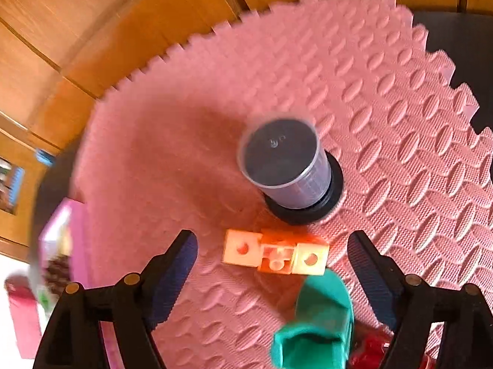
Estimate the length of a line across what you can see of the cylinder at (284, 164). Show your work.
True size ≈ 3.9 cm
Opposite edges: (249, 180), (322, 148)
Size in pixels = √((322 − 249)² + (180 − 148)²) = 80 px
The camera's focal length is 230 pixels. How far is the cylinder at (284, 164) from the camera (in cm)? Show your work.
Distance = focal length × true size ÷ size in pixels = 230 × 3.9 ÷ 80 = 11.2 cm
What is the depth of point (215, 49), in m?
0.273
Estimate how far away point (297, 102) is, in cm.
19.4
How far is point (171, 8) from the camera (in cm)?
26.3
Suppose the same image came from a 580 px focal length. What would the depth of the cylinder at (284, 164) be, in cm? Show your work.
Distance = focal length × true size ÷ size in pixels = 580 × 3.9 ÷ 80 = 28.3 cm
